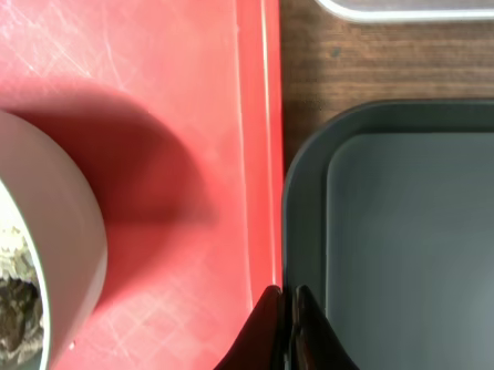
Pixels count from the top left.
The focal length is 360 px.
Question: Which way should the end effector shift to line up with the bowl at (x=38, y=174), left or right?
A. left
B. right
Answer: A

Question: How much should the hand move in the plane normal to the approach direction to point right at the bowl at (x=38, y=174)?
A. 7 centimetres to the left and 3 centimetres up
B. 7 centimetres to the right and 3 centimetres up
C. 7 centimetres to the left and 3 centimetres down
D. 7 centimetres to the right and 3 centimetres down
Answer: A

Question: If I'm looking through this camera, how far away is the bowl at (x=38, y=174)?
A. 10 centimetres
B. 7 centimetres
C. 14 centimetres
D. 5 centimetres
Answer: A

